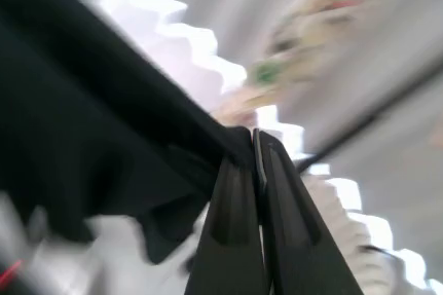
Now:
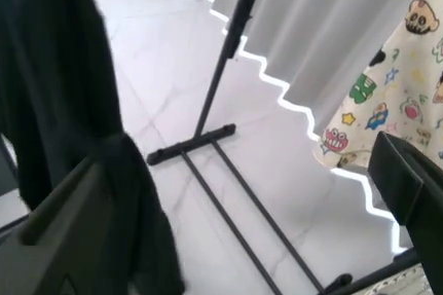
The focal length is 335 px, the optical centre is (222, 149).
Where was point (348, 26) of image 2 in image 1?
out of view
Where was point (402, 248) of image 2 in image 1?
[303, 156]
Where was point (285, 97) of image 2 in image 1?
[179, 20]
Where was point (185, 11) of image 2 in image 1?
out of view
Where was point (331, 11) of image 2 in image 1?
out of view
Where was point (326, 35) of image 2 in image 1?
out of view
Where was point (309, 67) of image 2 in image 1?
out of view
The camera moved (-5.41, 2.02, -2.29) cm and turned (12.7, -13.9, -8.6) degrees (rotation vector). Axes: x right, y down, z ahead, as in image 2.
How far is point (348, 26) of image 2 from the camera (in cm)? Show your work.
Same point in image 1: out of view, so can't triangulate
Depth ≈ 128.7 cm
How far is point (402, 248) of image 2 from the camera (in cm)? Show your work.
Same point in image 1: (303, 156)
Lens distortion: small
With the camera's turn undone = (303, 156) rotated by (-12.7, 13.9, 8.6) degrees = (393, 257)
Shift in x = 393 - 402 = -9 px, too small to triangulate
Depth ≈ 131.0 cm
